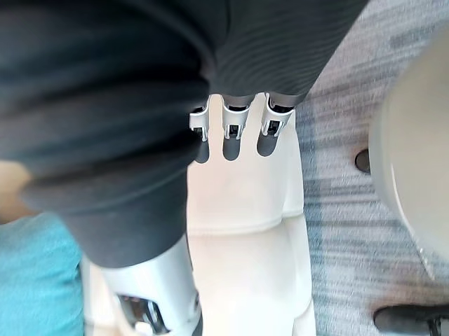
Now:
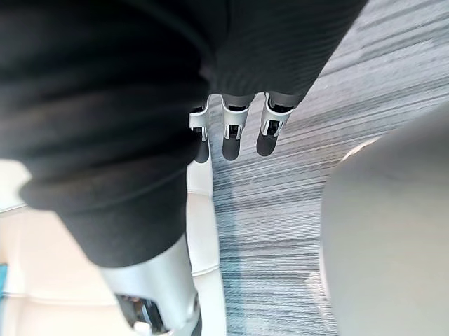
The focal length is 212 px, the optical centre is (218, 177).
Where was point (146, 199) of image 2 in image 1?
on the gripper
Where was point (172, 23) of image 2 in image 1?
on the gripper
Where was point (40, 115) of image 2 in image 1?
on the gripper
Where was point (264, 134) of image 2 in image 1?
on the gripper
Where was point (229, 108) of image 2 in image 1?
on the gripper
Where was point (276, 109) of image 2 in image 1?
on the gripper
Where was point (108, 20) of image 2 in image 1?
on the gripper
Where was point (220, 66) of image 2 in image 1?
on the gripper
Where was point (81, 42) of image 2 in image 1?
on the gripper
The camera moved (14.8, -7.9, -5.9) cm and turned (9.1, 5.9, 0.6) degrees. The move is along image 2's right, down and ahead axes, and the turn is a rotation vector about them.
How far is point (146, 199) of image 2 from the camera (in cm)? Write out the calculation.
Same point in image 1: it moves with the camera, so can't triangulate
Estimated depth ≈ 5.9 cm
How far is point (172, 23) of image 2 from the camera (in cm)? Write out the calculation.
Same point in image 1: it moves with the camera, so can't triangulate
Estimated depth ≈ 4.5 cm
